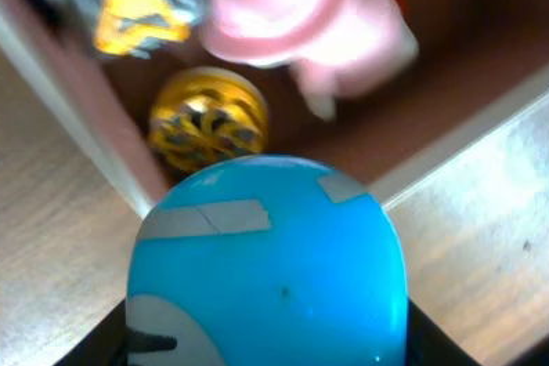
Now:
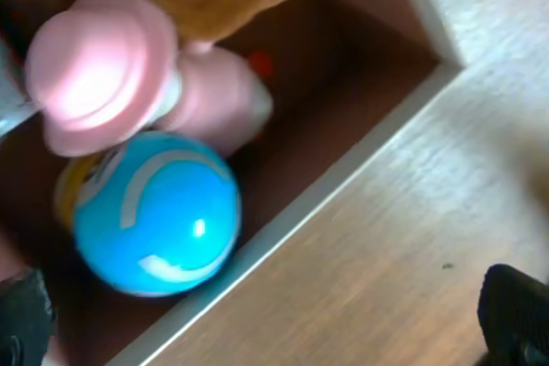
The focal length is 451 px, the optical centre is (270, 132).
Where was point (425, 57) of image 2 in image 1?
out of view
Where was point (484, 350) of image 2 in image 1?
[543, 335]
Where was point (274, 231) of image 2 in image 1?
[425, 164]
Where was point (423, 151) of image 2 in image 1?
[529, 124]
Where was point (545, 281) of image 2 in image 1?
out of view
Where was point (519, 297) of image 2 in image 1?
on the gripper
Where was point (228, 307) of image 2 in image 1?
hidden
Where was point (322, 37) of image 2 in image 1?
out of view
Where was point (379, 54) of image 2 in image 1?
[526, 11]
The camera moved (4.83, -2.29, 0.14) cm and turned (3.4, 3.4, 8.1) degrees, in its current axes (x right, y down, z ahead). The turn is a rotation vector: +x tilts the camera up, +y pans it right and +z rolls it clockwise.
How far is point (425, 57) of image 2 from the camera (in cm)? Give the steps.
Match in image 1: out of view, so can't triangulate
Estimated depth ≈ 19.4 cm
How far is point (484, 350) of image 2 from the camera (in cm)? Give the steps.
Match in image 1: (543, 335)
Lens distortion: small
Without the rotation = (543, 335) rotated by (-3.4, -3.4, -8.1) degrees = (541, 321)
Parallax in x = 541 − 484 = 57 px
Pixels from centre = 541 − 270 = 271 px
Depth = (focal length × move right − pixels from centre × move ahead) ÷ parallax = (451 × 4.83 − 271 × 0.14) ÷ 57 = (2178.33 − 37.94) ÷ 57 = 2140.39 ÷ 57 = 37.6 cm
